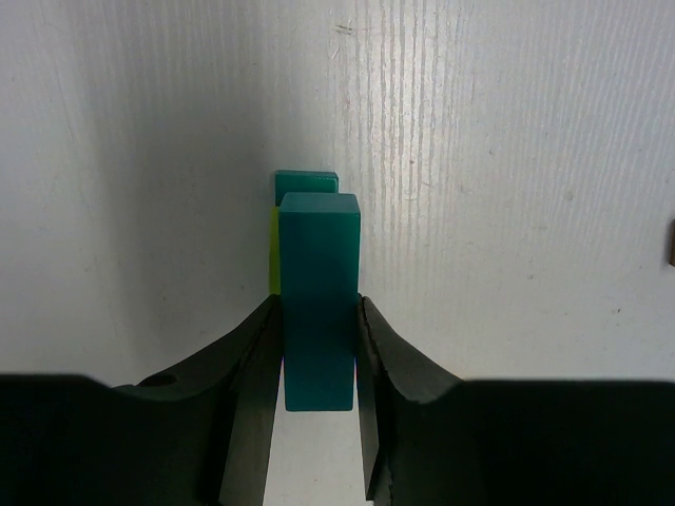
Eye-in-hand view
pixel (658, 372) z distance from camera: 22.4 centimetres
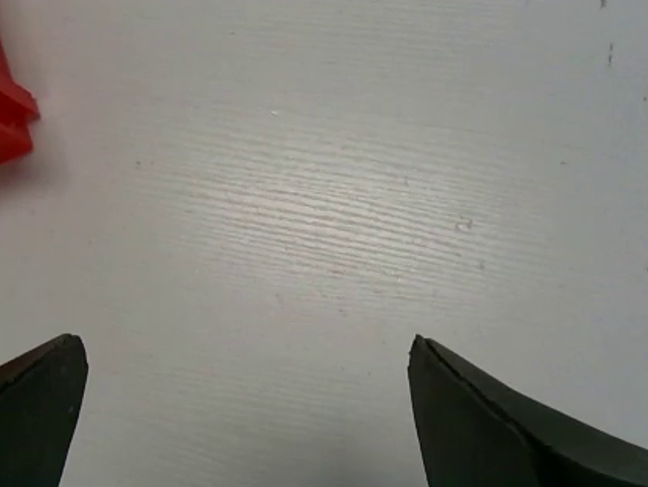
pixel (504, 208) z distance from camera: 32.9 centimetres
